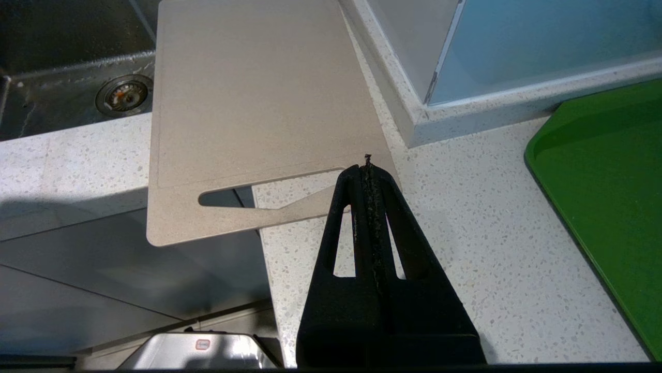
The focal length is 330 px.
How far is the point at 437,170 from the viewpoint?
1.118ft

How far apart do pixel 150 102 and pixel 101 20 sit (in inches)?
7.18

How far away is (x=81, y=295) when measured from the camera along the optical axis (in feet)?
1.86

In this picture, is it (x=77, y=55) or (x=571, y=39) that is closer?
(x=571, y=39)

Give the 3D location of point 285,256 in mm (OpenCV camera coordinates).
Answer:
(-42, 62, 301)

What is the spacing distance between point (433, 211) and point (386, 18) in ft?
0.65

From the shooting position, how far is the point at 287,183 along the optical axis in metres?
0.34

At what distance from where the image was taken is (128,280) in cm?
56.1

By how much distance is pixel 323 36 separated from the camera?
41.6 centimetres

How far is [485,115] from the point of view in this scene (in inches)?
13.36

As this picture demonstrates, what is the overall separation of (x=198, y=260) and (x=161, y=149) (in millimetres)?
273

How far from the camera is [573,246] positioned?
0.987 feet

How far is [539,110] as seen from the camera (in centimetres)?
35.5

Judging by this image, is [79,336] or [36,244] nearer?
[36,244]

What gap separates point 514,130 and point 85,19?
78.5cm

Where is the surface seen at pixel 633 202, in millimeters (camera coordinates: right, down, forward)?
(294, 15, 323)

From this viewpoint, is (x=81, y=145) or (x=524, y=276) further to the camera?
(x=81, y=145)

